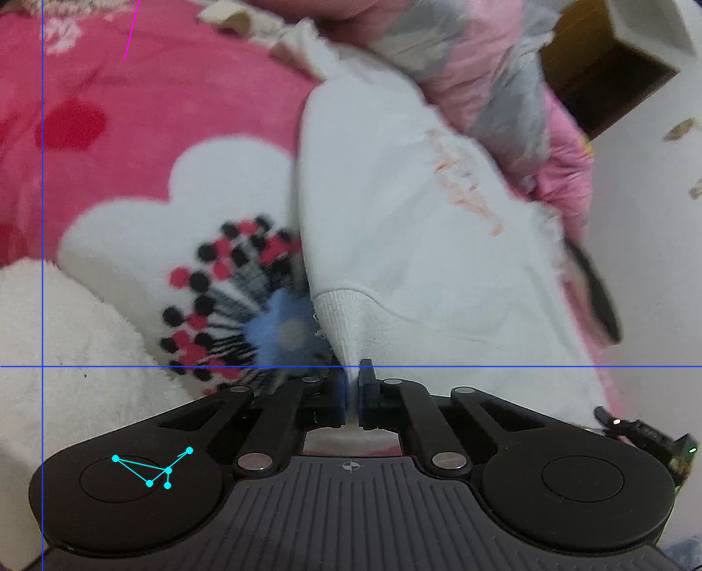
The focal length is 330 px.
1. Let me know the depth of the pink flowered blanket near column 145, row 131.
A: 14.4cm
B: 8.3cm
A
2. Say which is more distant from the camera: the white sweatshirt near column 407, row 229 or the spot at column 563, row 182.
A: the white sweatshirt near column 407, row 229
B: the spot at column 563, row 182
B
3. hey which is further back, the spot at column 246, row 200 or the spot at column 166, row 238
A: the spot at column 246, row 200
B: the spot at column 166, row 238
A
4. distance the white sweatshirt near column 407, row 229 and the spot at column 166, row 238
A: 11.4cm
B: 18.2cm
B
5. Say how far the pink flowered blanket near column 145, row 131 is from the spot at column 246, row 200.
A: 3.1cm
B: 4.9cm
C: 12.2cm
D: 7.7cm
D
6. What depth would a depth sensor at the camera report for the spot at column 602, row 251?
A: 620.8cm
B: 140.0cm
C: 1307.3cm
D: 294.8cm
B
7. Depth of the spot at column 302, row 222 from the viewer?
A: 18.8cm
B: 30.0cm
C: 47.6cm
A
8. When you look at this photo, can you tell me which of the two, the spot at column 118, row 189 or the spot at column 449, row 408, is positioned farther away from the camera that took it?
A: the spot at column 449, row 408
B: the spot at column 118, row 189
B
